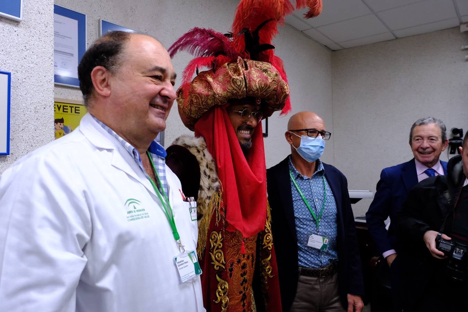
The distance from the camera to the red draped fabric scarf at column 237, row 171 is 138 cm.
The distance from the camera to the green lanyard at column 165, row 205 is 104 cm.
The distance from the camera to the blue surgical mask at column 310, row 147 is 165 cm.
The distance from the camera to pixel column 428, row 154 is 185 cm.
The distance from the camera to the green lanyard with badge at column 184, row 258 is 101 cm.
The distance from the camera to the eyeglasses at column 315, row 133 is 170 cm.
